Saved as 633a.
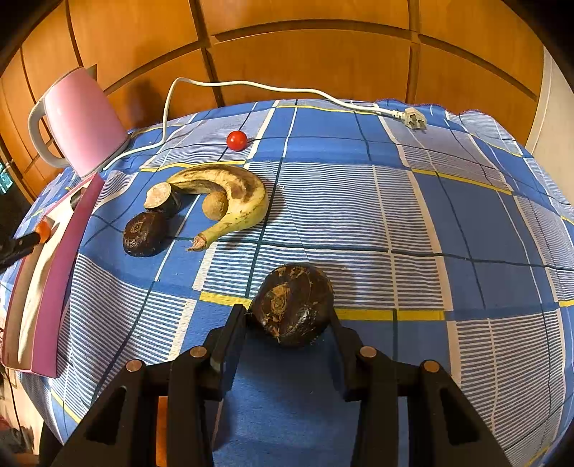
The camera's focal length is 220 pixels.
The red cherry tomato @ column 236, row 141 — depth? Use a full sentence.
The depth of the red cherry tomato @ column 236, row 141 is 23.5cm.
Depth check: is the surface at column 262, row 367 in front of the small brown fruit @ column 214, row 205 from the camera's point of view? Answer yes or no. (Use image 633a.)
Yes.
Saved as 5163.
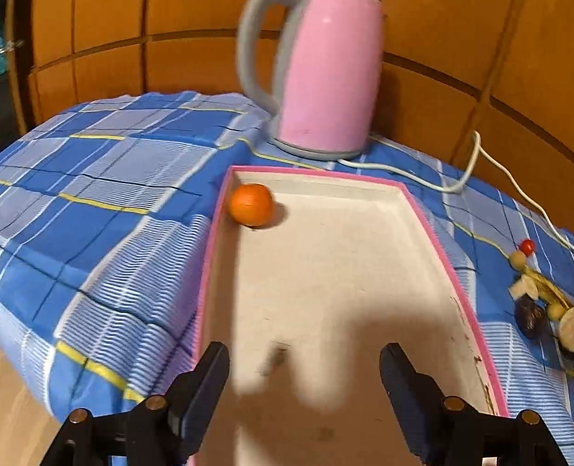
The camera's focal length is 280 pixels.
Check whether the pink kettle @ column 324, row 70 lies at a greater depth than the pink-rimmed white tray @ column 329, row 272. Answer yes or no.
Yes.
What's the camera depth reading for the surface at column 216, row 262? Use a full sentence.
The surface at column 216, row 262 appears at a camera distance of 19.7cm.
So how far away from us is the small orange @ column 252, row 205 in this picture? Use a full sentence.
The depth of the small orange @ column 252, row 205 is 23.3cm.
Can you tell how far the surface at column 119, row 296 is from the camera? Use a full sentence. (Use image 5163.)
The camera depth at the surface at column 119, row 296 is 18.4cm.
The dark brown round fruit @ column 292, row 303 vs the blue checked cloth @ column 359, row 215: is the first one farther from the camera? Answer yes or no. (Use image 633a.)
No.
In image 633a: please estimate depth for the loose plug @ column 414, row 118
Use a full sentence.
Relative to the camera, the loose plug @ column 414, row 118 sits at a depth of 23.8cm.
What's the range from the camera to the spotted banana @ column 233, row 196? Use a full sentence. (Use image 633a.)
From where the picture was taken, the spotted banana @ column 233, row 196 is about 16.3cm away.
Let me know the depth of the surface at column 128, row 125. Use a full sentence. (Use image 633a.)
The depth of the surface at column 128, row 125 is 41.2cm.
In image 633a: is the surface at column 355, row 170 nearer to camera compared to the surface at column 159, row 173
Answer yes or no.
Yes.
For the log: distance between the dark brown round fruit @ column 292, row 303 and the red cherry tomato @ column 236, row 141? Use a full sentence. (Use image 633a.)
As the crow flies, the dark brown round fruit @ column 292, row 303 to the red cherry tomato @ column 236, row 141 is 21.3cm.
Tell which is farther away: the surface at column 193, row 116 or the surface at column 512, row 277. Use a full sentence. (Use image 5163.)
Of the two, the surface at column 193, row 116 and the surface at column 512, row 277, the farther is the surface at column 193, row 116.
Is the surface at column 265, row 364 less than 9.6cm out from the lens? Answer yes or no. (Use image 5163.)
No.
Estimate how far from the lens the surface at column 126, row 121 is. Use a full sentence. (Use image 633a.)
Looking through the camera, the surface at column 126, row 121 is about 40.0cm away.
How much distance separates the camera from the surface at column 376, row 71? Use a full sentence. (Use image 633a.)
The photo places the surface at column 376, row 71 at a depth of 27.5cm.
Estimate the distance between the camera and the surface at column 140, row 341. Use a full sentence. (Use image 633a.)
The estimated depth of the surface at column 140, row 341 from the camera is 12.0cm.
